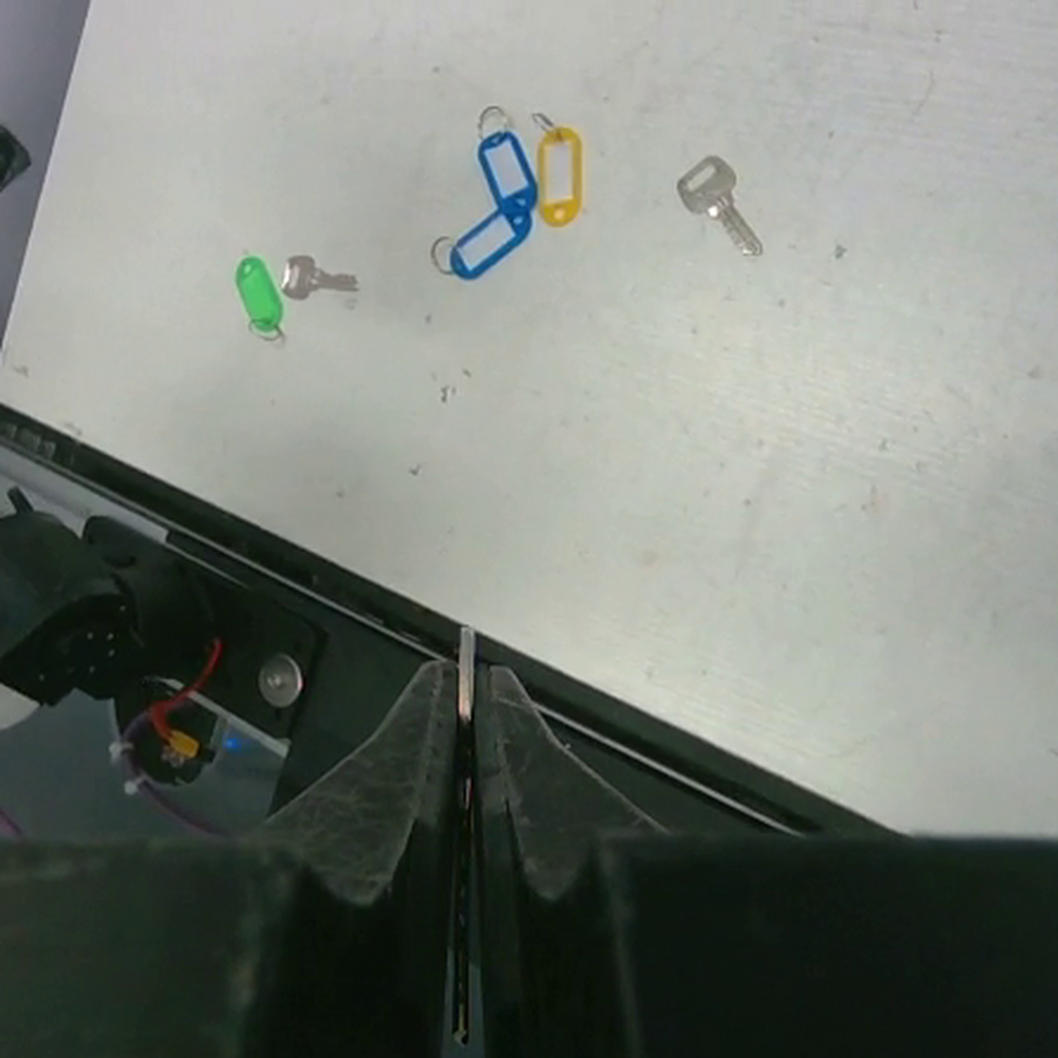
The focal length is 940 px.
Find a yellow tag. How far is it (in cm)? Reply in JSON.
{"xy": [559, 159], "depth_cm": 46.0}
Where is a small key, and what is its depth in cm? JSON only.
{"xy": [706, 188], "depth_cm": 42.6}
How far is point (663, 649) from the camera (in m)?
0.432
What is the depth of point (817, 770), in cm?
39.9
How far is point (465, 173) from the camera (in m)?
0.485
